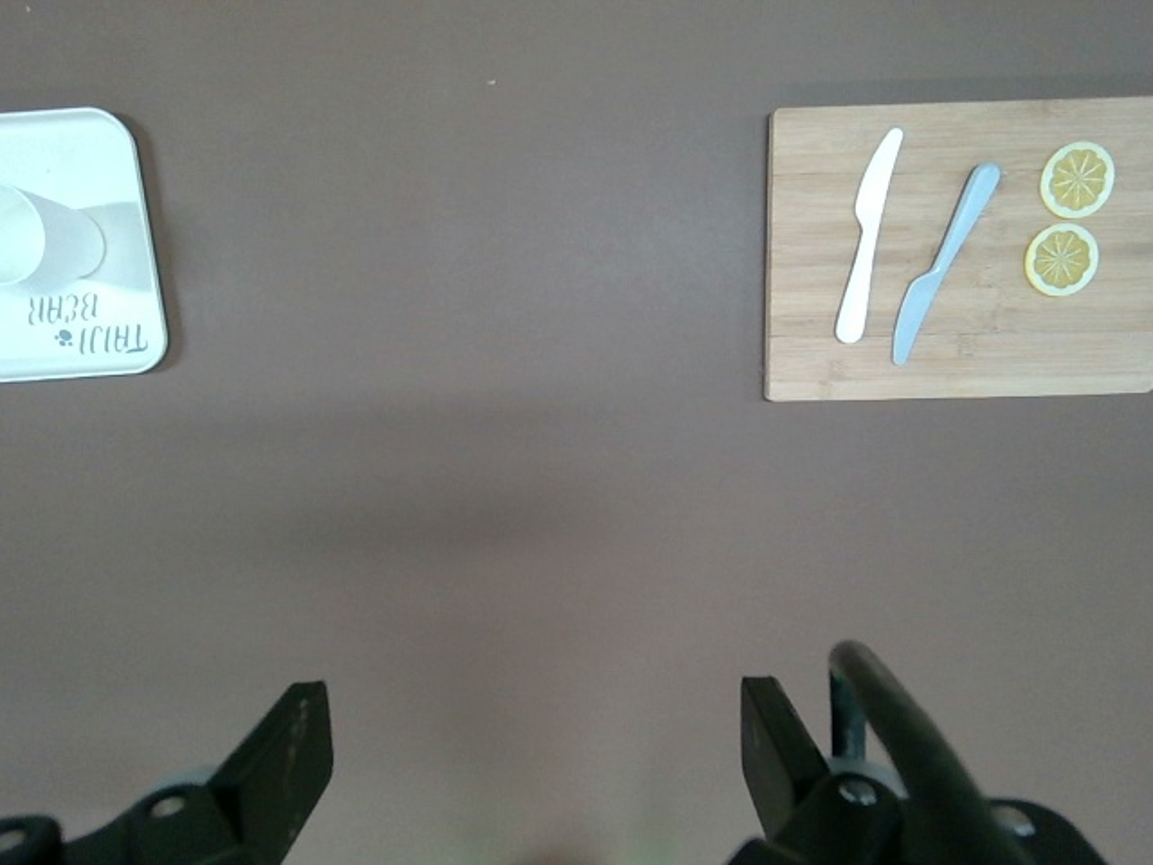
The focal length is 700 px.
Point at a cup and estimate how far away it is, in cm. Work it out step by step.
Location: (49, 244)
Edges: (52, 200), (52, 289)
Size in pixels = 289 - 200 = 89 px
Actual size ~ 7.5 cm
Depth = focal length * actual size / size in pixels = 700 * 7.5 / 89 = 59.0 cm
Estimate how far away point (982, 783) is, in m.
0.667
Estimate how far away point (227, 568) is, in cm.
65.0
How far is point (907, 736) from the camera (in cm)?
10.0
